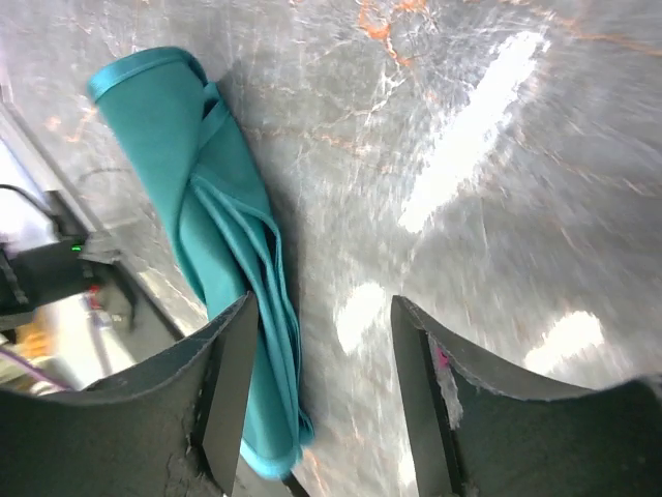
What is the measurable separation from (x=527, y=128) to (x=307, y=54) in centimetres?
10.7

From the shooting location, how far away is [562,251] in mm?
146

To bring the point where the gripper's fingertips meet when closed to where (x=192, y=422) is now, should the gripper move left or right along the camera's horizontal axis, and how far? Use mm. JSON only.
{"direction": "left", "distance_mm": 25}

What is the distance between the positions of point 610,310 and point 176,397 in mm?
144

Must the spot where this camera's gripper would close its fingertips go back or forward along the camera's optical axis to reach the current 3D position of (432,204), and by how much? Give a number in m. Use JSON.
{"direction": "forward", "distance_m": 0.024}

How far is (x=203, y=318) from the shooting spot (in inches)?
13.25

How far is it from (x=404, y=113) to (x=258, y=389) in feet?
0.570

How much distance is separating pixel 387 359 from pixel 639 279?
4.76 inches

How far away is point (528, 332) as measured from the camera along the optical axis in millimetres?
163

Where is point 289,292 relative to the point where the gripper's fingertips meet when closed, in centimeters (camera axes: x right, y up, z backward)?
(-2.3, -0.6, -10.5)

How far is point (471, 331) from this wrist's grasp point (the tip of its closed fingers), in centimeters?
7.4

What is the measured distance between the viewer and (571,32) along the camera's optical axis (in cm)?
12.5

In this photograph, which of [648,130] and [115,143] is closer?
[648,130]

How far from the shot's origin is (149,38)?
269mm

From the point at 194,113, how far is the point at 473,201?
147mm

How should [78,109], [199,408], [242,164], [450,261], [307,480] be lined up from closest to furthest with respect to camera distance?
[199,408]
[450,261]
[242,164]
[307,480]
[78,109]

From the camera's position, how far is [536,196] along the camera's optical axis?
14.6 cm

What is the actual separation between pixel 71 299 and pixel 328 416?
18.96 inches

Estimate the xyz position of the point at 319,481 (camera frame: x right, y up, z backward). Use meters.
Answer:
(-0.007, -0.172, -0.298)

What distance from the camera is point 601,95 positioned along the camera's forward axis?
0.410 ft

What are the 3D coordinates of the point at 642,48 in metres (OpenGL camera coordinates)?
(0.091, 0.058, -0.116)

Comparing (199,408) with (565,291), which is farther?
(565,291)

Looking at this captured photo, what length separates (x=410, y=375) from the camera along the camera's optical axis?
0.119m

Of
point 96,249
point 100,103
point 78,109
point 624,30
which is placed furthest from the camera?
point 96,249

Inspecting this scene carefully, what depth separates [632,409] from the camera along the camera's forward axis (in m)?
0.037

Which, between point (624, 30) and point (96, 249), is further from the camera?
point (96, 249)

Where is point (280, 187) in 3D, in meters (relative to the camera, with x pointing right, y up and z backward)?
(-0.027, 0.035, -0.230)
